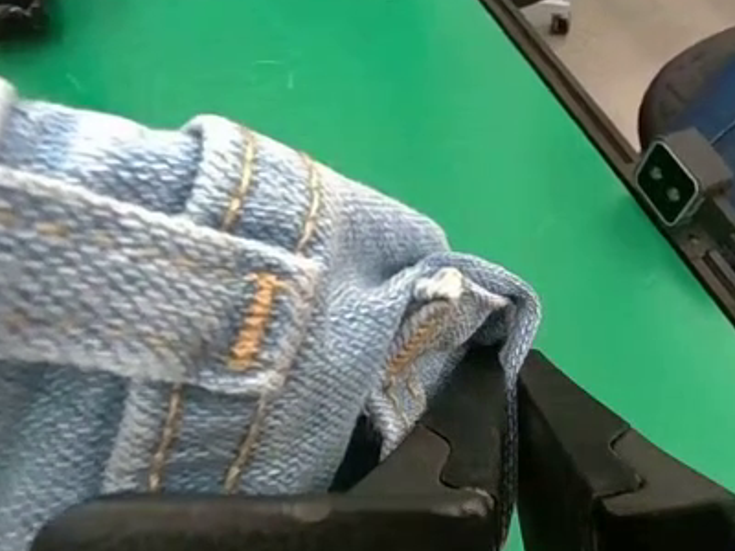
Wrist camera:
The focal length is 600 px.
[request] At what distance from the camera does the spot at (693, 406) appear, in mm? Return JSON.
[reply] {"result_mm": 312}
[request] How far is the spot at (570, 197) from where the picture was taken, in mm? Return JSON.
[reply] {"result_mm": 387}
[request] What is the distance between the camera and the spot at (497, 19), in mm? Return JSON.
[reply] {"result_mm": 479}
